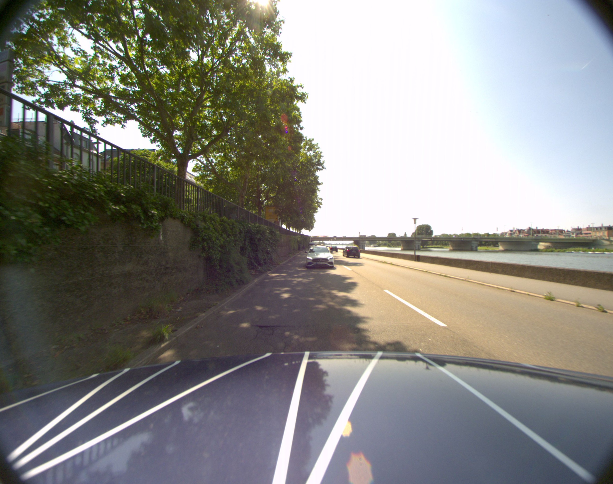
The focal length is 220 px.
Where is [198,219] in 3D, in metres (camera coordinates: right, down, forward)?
(-3.36, -0.77, 6.61)

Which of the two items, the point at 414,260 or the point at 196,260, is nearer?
the point at 196,260

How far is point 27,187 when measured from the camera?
234cm

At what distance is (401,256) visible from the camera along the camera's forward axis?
22.6m

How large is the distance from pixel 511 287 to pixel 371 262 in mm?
14869

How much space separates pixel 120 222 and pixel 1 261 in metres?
1.44

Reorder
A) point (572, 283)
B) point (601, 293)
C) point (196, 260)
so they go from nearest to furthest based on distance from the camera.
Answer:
point (196, 260), point (601, 293), point (572, 283)

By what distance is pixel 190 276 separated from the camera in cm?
628

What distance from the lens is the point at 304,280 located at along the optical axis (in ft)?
32.3

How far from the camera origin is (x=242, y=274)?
8.32 metres

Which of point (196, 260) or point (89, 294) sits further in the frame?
point (196, 260)

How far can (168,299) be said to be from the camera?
5.11 m

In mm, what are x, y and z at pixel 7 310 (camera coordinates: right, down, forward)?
(-3463, 761, 2487)

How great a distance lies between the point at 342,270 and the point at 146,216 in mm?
11595

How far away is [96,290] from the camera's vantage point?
350 cm

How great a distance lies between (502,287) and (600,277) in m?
2.52

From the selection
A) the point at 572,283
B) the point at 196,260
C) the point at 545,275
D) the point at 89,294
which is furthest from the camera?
the point at 545,275

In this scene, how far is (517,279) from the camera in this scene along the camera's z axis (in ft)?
32.9

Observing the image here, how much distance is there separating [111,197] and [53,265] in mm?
1162

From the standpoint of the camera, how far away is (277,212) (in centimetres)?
3164

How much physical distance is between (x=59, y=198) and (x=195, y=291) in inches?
172

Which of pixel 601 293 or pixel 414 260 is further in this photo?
pixel 414 260

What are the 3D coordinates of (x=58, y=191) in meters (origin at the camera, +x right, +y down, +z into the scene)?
(-2.72, -0.57, 2.35)
